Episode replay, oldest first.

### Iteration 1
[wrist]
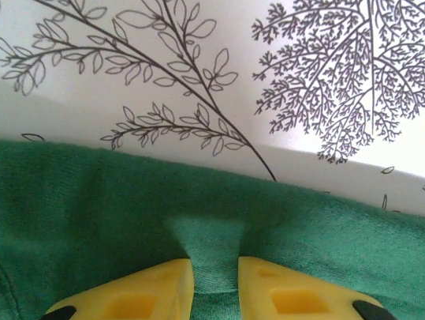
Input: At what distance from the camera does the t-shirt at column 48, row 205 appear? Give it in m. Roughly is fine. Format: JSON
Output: {"answer_m": 0.07}
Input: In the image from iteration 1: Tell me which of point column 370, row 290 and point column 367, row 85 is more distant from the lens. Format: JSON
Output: {"answer": "point column 370, row 290"}

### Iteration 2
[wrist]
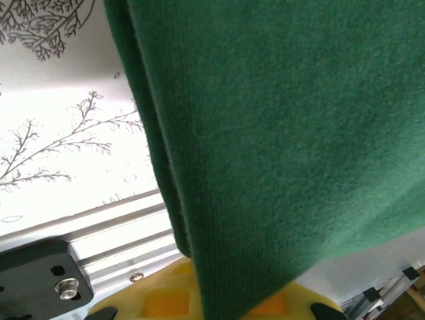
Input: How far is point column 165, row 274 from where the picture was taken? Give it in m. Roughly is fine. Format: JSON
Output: {"answer_m": 0.08}
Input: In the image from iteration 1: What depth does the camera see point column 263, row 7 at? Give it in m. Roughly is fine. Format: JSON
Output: {"answer_m": 0.07}
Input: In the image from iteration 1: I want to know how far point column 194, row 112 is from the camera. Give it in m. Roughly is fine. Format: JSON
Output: {"answer_m": 0.07}
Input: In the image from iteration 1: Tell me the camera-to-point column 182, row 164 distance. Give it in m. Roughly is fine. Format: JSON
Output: {"answer_m": 0.08}
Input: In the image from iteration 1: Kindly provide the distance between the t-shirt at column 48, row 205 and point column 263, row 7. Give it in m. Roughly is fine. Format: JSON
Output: {"answer_m": 0.07}
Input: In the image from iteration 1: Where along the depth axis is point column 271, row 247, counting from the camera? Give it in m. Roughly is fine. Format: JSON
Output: {"answer_m": 0.09}
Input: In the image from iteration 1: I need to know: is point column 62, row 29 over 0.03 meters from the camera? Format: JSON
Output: {"answer": true}
